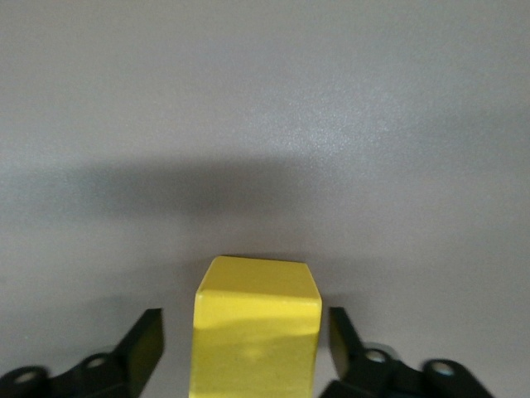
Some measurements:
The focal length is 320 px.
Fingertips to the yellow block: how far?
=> approximately 41 mm
